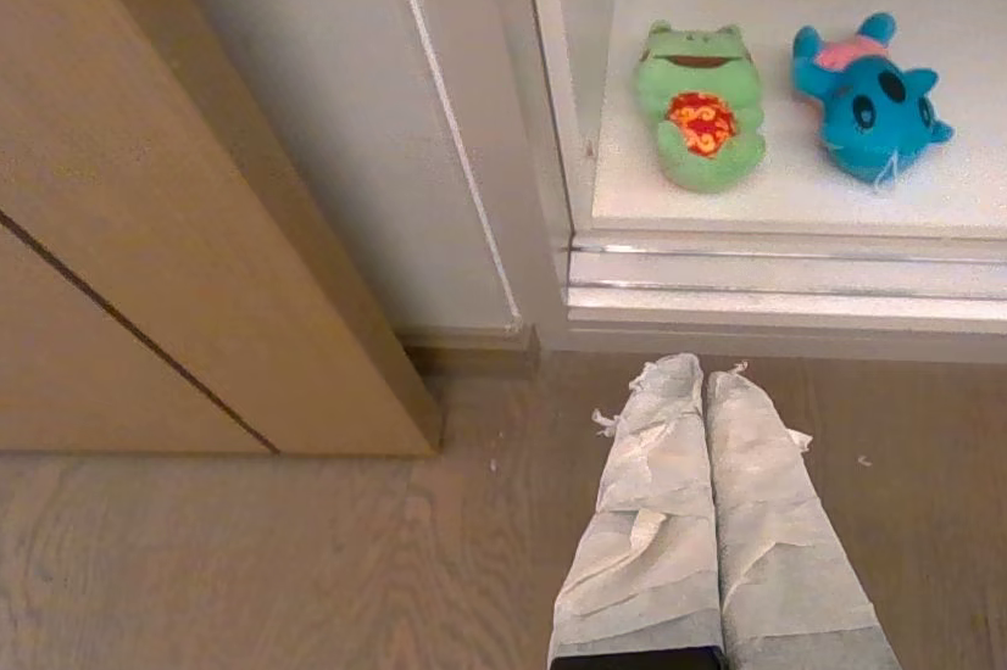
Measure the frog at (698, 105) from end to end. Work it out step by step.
Physical size ≈ 16.4 cm
Endpoints: (693, 29), (705, 192)
Size in the image = √((705 - 693)² + (192 - 29)²) = 163 px
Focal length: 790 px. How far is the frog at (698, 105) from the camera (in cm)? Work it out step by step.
Distance = focal length × physical size / size in the image = 790 × 16.4 / 163 = 79.5 cm
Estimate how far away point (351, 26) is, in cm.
44.6
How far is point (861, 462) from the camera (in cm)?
74.5
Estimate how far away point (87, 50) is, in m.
0.327
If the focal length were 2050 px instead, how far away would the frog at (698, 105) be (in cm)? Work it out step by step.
Distance = focal length × physical size / size in the image = 2050 × 16.4 / 163 = 206.3 cm
